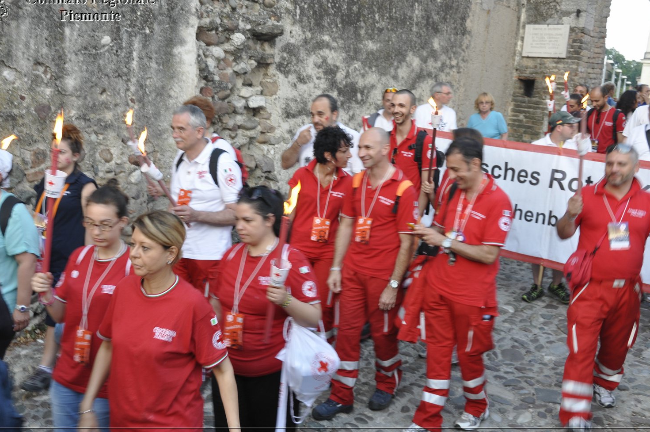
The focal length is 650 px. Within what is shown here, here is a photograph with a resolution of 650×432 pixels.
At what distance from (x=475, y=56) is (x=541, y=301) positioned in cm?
705

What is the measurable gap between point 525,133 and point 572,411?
35.6ft

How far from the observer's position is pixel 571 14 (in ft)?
44.7

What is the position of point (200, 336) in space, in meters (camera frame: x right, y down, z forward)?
(-0.54, 0.53, 2.81)

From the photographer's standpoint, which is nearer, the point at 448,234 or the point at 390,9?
the point at 448,234

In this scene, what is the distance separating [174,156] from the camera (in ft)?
22.3

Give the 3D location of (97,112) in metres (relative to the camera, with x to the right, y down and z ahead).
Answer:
(-2.10, -0.95, 5.95)

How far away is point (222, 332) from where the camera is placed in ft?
10.9

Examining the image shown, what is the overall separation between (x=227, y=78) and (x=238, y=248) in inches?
175

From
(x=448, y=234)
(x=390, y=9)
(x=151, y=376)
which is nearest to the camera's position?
(x=151, y=376)

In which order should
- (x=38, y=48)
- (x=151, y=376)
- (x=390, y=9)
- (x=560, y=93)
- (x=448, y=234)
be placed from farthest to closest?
1. (x=560, y=93)
2. (x=390, y=9)
3. (x=38, y=48)
4. (x=448, y=234)
5. (x=151, y=376)

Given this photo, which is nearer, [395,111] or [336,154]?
[336,154]

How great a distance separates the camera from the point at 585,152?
463 cm

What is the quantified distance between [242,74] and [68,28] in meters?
2.52

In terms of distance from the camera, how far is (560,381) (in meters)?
5.50

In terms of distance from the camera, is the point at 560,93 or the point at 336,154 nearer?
the point at 336,154

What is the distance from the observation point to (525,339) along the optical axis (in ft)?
20.8

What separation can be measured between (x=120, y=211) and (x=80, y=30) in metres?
3.02

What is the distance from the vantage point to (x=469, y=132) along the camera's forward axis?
5095 millimetres

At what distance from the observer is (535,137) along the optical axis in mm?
14360

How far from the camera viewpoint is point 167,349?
275 centimetres

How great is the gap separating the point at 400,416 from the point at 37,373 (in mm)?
2737

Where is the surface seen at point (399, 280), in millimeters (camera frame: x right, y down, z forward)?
(552, 473, 4773)
